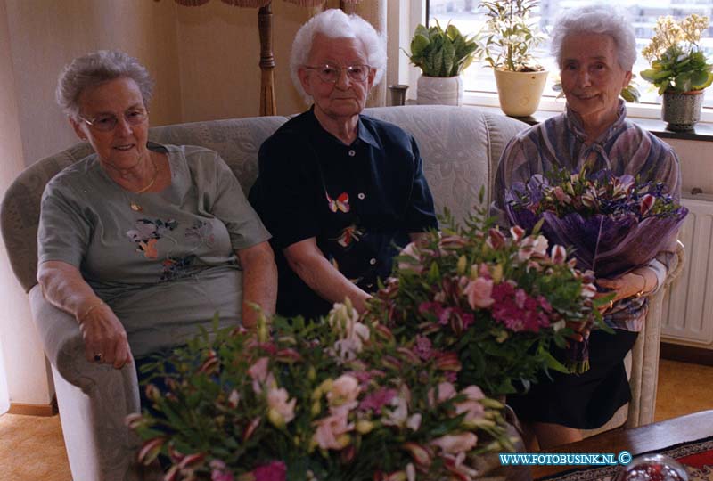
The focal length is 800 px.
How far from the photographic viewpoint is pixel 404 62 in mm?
3422

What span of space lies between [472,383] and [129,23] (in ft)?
7.43

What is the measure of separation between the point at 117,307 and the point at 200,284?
0.20 m

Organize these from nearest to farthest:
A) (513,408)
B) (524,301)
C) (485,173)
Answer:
(524,301) → (513,408) → (485,173)

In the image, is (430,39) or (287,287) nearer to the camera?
(287,287)

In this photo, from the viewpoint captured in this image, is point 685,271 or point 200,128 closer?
point 200,128

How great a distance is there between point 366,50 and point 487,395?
3.91 ft

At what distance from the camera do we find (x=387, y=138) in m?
2.24

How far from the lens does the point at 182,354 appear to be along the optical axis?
106 cm

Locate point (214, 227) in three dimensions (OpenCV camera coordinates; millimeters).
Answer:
(-358, -33, 2016)

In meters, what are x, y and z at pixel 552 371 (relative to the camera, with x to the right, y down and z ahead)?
(0.49, 0.33, 2.02)

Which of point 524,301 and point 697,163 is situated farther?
point 697,163

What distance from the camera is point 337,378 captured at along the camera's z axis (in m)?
1.04

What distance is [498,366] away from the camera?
126 centimetres

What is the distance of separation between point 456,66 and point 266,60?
752mm

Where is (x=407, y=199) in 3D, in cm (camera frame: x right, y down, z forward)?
(14, -11, 221)

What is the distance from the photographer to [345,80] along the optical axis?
211 cm

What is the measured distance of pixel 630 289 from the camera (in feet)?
6.30

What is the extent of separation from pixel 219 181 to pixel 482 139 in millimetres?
918

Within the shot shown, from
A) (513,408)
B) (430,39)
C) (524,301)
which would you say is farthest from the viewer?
(430,39)

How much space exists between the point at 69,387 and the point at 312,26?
1111 mm

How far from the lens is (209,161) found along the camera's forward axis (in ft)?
6.87

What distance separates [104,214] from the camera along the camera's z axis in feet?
6.31
